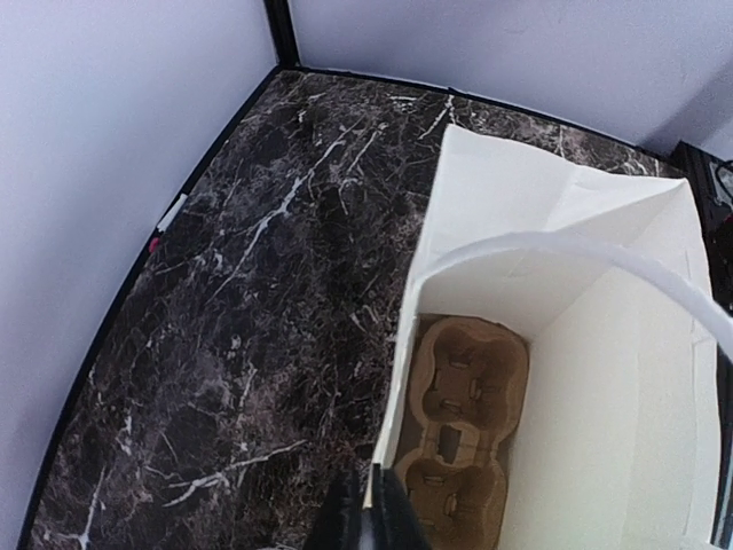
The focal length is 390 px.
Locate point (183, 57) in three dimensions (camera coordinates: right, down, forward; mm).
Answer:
(-233, -294, 438)

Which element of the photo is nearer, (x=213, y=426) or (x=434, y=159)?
(x=213, y=426)

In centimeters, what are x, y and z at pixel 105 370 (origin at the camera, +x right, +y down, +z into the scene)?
(-29.8, 11.2, 39.2)

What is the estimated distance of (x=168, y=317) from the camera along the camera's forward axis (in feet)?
1.37

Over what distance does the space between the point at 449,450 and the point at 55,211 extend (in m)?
0.45

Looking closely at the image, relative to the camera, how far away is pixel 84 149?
1.132 feet

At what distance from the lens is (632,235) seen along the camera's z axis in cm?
16.1

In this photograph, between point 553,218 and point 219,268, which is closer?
point 553,218

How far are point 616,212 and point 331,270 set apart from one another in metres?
0.31

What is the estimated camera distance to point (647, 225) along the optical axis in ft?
0.50

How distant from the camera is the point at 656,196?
13.7cm

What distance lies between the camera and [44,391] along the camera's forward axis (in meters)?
0.35

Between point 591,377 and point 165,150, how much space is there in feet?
1.75

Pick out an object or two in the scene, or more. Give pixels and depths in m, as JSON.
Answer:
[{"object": "cardboard cup carrier", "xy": [457, 435], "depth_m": 0.290}]

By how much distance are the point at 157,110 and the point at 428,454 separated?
496 millimetres

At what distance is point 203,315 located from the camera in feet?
1.36

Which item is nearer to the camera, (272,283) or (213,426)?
(213,426)

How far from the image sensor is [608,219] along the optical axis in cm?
15.9
